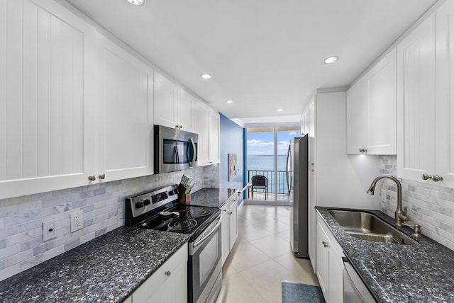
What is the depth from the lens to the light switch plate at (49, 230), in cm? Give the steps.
Opposite edges: (48, 220), (48, 240)
Real size across the view ~ 11.8 cm
Size in pixels = 240 - 220 = 20 px
Focal length ~ 200 px
Depth = focal length * real size / size in pixels = 200 * 11.8 / 20 = 118.0 cm
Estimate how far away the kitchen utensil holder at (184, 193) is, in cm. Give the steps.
Opposite edges: (183, 184), (183, 203)
Real size across the view ~ 23.8 cm
Size in pixels = 203 - 184 = 19 px
Depth = focal length * real size / size in pixels = 200 * 23.8 / 19 = 250.5 cm
